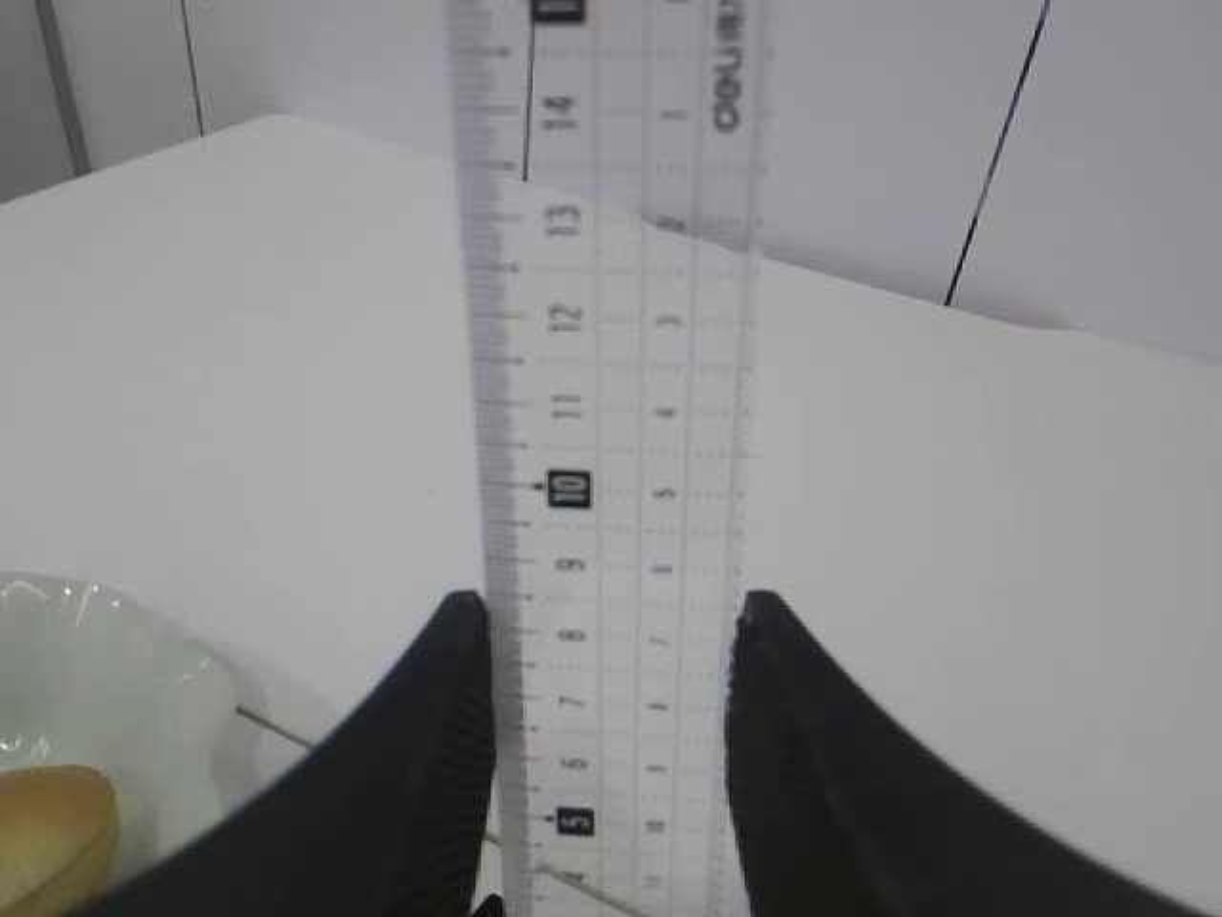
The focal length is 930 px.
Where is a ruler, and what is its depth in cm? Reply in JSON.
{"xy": [613, 104], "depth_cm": 9.0}
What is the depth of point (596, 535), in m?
0.107
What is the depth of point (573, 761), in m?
0.120
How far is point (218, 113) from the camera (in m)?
1.023
